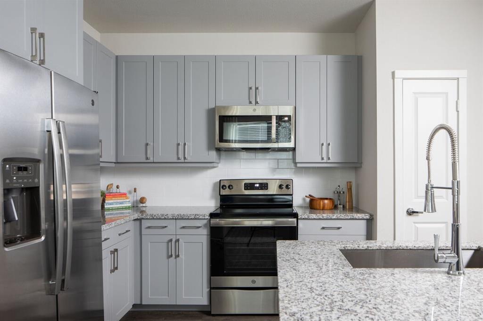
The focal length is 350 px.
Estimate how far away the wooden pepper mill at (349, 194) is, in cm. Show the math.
Opposite edges: (349, 181), (349, 210)
Actual size ~ 29.5 cm
Size in the image = 210 - 181 = 29 px
Depth = focal length * actual size / size in the image = 350 * 29.5 / 29 = 356.0 cm
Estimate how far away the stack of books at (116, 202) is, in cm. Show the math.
Opposite edges: (104, 203), (131, 202)
Actual size ~ 24.7 cm
Size in the image = sqrt((131 - 104)**2 + (203 - 202)**2) = 27 px
Depth = focal length * actual size / size in the image = 350 * 24.7 / 27 = 320.2 cm
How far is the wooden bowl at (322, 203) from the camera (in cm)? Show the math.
Opposite edges: (305, 197), (334, 201)
Actual size ~ 28.3 cm
Size in the image = sqrt((334 - 305)**2 + (201 - 197)**2) = 29 px
Depth = focal length * actual size / size in the image = 350 * 28.3 / 29 = 341.6 cm
